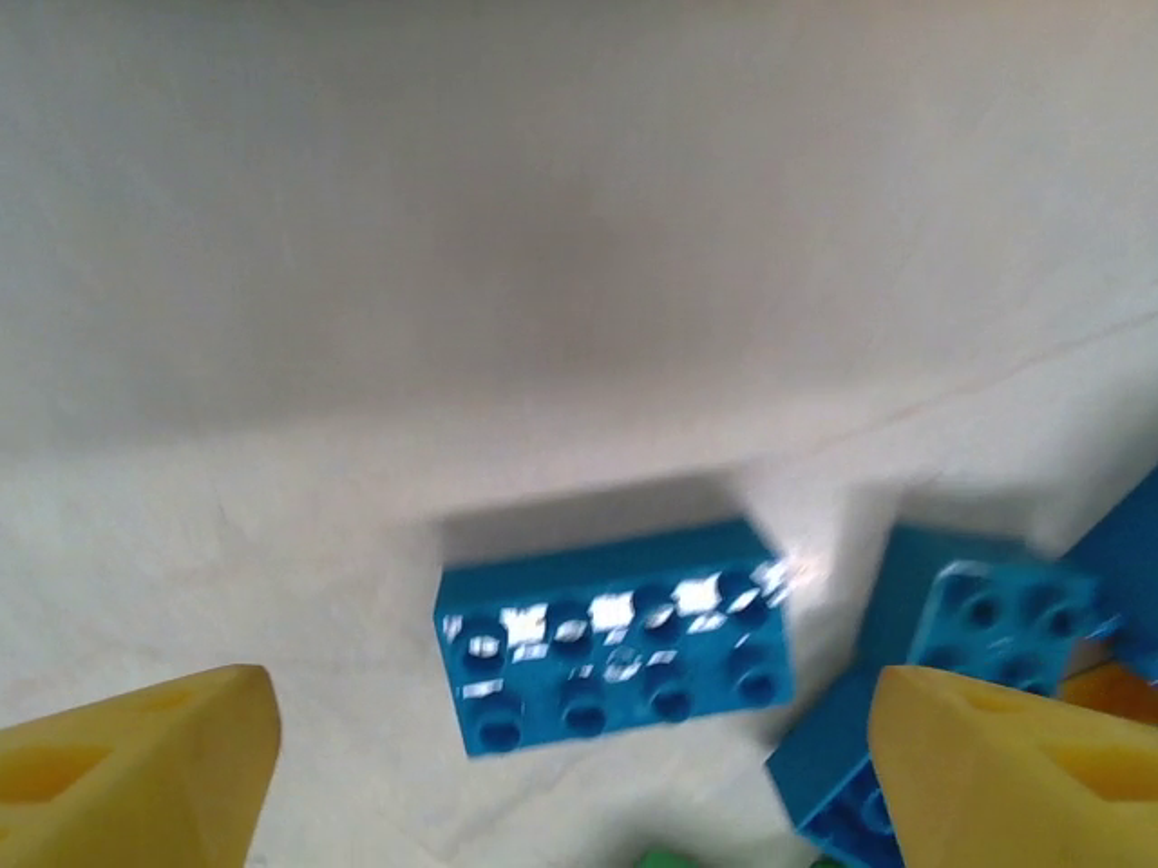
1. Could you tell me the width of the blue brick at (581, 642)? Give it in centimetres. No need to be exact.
Roughly 3 centimeters
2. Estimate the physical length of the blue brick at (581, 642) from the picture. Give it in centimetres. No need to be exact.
Roughly 6 centimeters
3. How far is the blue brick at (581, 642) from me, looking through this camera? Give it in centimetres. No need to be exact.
Roughly 13 centimeters
